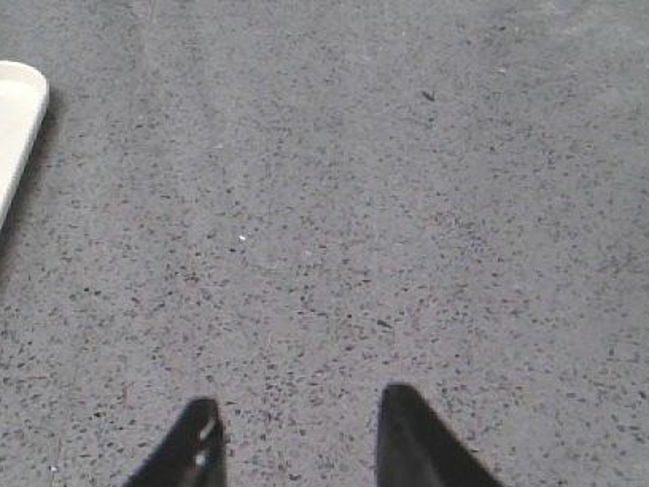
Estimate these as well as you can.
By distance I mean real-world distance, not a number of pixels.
pixel (x=215, y=239) / pixel (x=645, y=215) distance: 20.0cm.
farther from viewpoint pixel (x=215, y=239) vs pixel (x=10, y=109): Pixel (x=10, y=109).
camera range to pixel (x=411, y=210): 37.3cm.
pixel (x=645, y=215) z distance from camera: 37.3cm.
pixel (x=37, y=241) distance from viewpoint: 35.4cm.
est. distance pixel (x=301, y=148) to pixel (x=37, y=241): 14.0cm.
direct distance pixel (x=411, y=210)–pixel (x=10, y=109): 22.8cm.
depth of pixel (x=505, y=226): 36.6cm.
